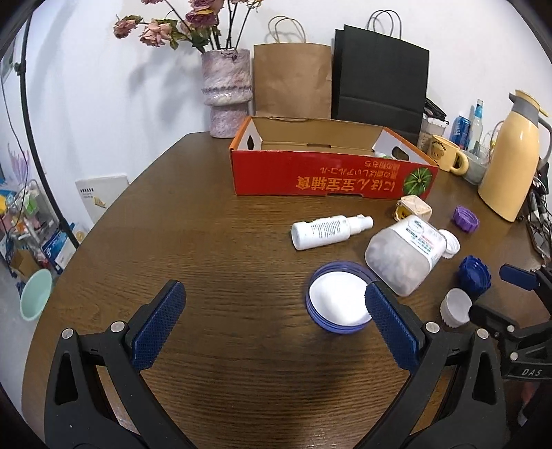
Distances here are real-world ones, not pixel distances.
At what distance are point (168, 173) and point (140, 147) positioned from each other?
43.6cm

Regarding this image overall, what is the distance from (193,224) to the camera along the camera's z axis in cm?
25.2

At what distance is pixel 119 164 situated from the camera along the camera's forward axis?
0.679 metres

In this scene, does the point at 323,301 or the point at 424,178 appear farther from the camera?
the point at 424,178

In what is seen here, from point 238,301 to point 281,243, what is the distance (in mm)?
81

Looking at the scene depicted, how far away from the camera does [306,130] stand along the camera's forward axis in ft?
1.479

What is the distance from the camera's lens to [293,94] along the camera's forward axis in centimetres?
47.7

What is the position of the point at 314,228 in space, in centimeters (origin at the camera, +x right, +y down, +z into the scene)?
(3.9, 1.0, 20.8)

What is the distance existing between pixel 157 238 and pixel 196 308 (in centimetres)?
11.4

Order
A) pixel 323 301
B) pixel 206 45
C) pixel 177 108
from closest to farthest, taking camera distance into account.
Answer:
pixel 323 301, pixel 206 45, pixel 177 108

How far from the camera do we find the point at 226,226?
251 millimetres

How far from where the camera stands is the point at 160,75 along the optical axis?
484 millimetres

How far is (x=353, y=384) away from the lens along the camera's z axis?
0.113m

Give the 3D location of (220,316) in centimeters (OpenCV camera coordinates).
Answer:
(-4.6, 8.1, 16.1)

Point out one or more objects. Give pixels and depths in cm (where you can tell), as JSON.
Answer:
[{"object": "red box", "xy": [331, 172], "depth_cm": 27.4}, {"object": "spray bottle", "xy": [328, 230], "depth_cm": 21.0}, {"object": "brown wooden table", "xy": [214, 214], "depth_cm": 26.9}, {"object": "thermos", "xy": [510, 159]}, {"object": "vase", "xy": [226, 93], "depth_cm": 43.2}, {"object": "jar", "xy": [403, 255], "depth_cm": 16.2}]

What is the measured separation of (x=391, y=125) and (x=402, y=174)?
0.943 feet

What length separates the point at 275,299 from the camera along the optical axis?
176 mm

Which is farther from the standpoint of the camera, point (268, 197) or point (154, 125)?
point (154, 125)
